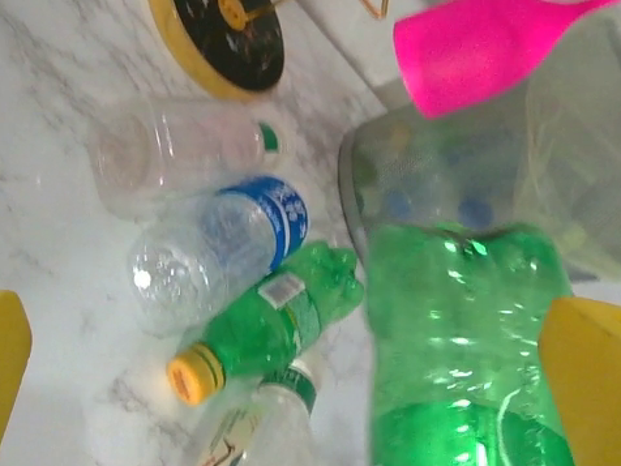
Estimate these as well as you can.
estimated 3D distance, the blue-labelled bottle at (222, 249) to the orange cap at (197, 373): 7 centimetres.
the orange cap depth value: 29 centimetres.
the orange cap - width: 3 centimetres.
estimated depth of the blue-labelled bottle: 29 centimetres.
